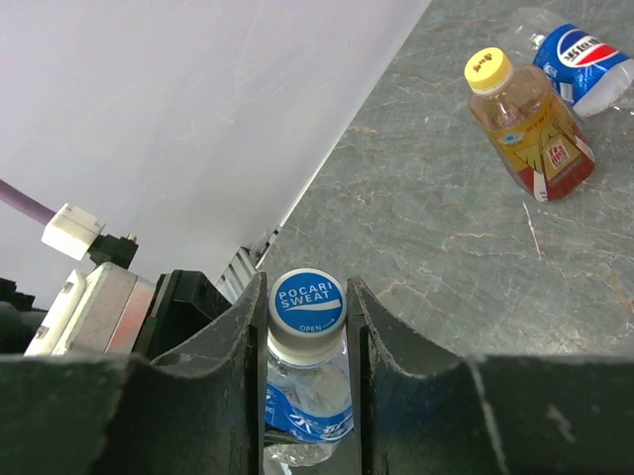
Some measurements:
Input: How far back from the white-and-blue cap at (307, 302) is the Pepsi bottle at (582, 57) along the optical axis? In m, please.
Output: 0.228
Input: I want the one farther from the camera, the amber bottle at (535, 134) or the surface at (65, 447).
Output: amber bottle at (535, 134)
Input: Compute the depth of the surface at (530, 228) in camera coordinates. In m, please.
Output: 0.406
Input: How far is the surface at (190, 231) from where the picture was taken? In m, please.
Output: 0.727
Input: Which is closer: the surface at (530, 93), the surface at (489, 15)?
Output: surface at (530, 93)
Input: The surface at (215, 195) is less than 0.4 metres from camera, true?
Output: Nope.
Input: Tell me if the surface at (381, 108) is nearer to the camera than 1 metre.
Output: Yep.
